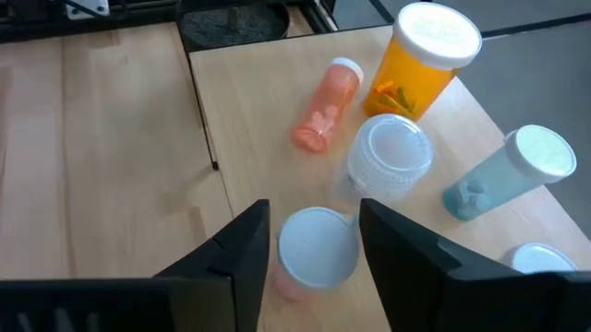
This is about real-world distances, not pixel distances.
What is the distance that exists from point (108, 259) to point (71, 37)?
0.324 m

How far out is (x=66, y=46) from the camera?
39.9 cm

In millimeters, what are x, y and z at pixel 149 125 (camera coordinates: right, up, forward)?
(-170, 44, 352)

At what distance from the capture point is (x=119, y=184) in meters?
0.312

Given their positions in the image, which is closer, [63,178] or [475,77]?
[63,178]

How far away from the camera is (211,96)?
0.199m

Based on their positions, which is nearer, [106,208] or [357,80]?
[357,80]

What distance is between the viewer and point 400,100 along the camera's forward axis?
0.180 m

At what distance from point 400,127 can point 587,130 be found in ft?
7.047

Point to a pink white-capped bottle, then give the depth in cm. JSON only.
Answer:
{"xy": [316, 256], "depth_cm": 9.1}

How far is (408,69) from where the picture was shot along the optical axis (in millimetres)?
159

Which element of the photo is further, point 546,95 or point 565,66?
point 565,66

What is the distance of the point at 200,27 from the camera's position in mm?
310

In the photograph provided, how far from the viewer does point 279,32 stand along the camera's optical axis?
1.108ft

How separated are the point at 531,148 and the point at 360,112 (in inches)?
3.99

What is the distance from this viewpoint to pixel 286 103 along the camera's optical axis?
0.663 ft

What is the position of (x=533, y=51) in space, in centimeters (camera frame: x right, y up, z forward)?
(157.0, 73.3, 193.8)

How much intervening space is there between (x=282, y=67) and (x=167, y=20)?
32.1 cm
